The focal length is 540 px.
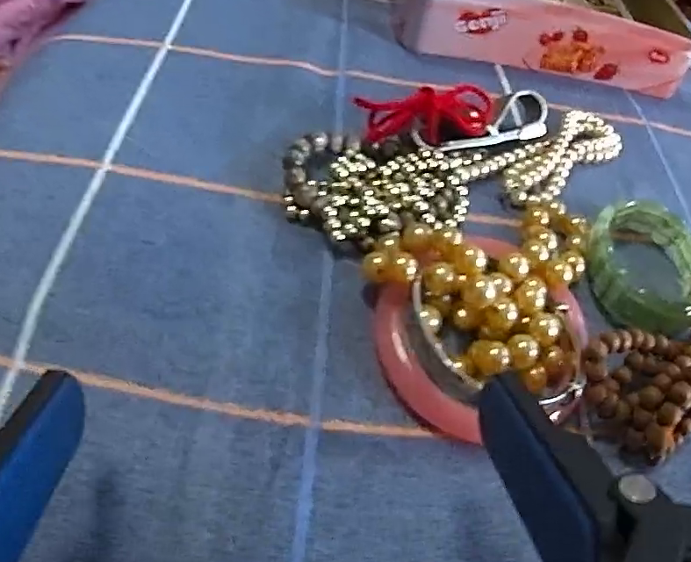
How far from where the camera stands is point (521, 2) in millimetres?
248

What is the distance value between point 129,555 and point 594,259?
186 millimetres

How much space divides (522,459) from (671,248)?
17.0 cm

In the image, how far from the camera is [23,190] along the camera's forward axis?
17.6 cm

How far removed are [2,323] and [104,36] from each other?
17.0 centimetres

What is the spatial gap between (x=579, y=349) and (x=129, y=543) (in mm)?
146

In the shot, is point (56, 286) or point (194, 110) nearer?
point (56, 286)

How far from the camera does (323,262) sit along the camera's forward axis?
18.7 cm

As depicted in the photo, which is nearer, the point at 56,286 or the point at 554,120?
the point at 56,286

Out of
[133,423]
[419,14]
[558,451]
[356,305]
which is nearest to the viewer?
[558,451]

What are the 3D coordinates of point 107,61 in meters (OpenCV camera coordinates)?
(-0.114, -0.106, 0.227)

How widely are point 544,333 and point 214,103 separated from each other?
16.5 centimetres

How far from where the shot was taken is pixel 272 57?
0.250m

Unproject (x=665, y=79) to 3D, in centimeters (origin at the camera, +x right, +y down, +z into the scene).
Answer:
(20.9, -12.0, 28.2)

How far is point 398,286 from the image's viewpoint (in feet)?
0.565

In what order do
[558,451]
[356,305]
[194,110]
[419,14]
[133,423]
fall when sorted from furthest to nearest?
1. [419,14]
2. [194,110]
3. [356,305]
4. [133,423]
5. [558,451]

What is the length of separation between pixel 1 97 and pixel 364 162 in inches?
6.88

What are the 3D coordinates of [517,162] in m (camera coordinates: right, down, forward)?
(0.078, -0.051, 0.229)

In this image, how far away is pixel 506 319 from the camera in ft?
0.539

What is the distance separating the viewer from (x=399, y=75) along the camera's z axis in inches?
10.27

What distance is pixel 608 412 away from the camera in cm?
15.7

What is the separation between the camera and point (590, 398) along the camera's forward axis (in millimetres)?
160

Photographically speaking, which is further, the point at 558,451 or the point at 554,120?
the point at 554,120
